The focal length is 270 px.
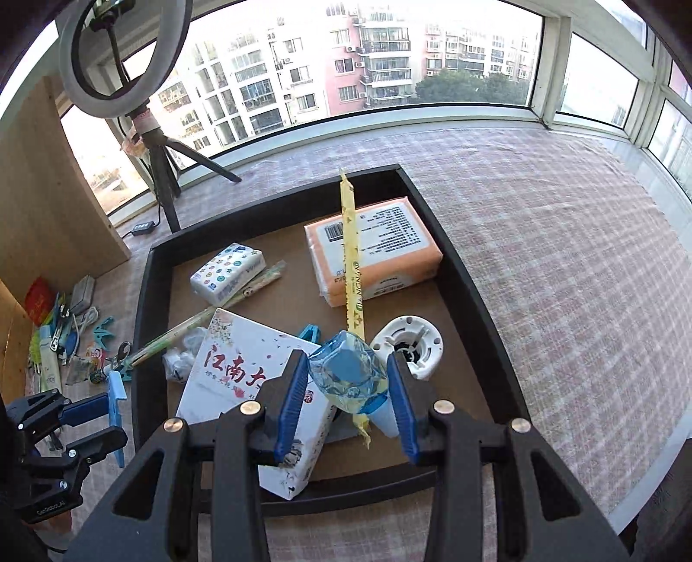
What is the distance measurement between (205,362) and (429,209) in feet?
0.833

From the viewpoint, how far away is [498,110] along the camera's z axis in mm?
437

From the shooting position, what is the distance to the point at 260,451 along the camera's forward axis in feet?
0.211

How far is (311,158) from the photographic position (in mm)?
409

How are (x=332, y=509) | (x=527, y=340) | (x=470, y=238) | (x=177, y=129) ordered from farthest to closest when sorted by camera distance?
(x=177, y=129), (x=470, y=238), (x=527, y=340), (x=332, y=509)

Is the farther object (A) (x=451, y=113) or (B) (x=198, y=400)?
(A) (x=451, y=113)

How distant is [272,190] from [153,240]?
23.4 centimetres

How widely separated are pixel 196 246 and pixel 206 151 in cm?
25.0

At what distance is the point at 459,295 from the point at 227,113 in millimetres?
478

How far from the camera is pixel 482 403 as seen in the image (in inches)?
7.87

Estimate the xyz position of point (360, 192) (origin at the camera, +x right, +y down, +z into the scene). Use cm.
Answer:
(1.7, -11.8, 31.3)

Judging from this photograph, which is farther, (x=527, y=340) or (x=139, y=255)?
(x=139, y=255)

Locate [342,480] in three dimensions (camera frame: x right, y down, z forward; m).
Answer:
(-0.003, 0.157, 0.176)

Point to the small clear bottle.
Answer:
(350, 371)

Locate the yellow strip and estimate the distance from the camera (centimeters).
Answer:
(353, 268), 20.4 centimeters

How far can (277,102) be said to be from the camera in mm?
384

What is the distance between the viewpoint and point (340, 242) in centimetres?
24.0

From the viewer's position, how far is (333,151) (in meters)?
0.412

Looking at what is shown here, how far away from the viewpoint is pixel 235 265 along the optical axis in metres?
0.257
